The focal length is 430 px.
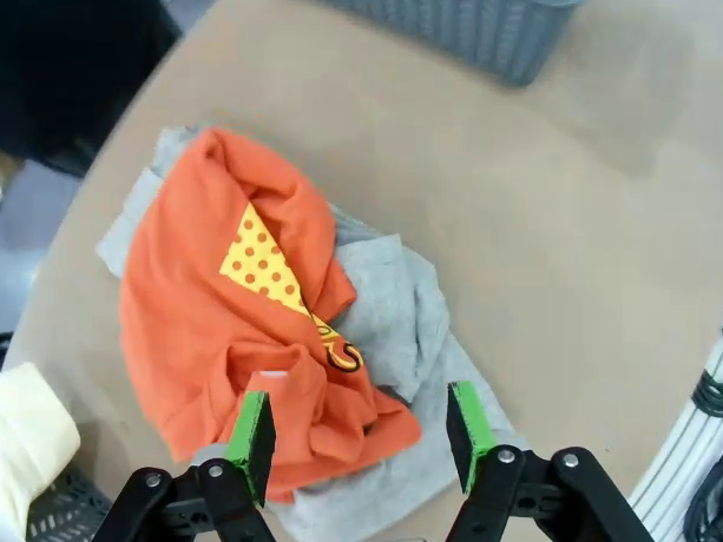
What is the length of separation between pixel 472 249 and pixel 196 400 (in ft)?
0.737

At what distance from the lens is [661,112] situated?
1.005 feet

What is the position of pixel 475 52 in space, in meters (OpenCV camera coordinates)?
(0.095, -0.180, 0.312)

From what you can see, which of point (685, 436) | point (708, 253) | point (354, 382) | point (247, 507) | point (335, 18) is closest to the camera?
point (247, 507)

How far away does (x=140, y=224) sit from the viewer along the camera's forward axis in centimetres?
27.3

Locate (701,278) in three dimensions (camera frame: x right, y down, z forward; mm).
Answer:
(296, 7, 287)

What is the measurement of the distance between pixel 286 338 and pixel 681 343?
1.046ft

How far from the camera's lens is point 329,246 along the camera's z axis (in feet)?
0.928

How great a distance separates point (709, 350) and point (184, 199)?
0.438 metres

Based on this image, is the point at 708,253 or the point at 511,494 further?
the point at 708,253

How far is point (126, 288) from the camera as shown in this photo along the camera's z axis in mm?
274

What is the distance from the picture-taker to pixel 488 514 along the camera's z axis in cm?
8.1

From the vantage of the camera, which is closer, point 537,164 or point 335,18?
point 537,164

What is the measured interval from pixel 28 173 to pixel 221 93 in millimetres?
1725

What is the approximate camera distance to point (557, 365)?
29.7 centimetres

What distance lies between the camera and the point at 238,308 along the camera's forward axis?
0.881 feet

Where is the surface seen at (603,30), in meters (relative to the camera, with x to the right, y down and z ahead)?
(0.238, -0.235, 0.322)

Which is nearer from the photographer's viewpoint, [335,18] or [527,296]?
[527,296]

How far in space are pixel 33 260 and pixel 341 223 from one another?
1.696 m

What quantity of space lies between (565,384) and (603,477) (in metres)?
0.231

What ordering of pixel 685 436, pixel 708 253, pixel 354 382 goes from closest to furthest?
pixel 354 382 < pixel 708 253 < pixel 685 436

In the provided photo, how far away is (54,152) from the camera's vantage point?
0.497 metres

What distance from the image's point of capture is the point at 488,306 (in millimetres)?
308
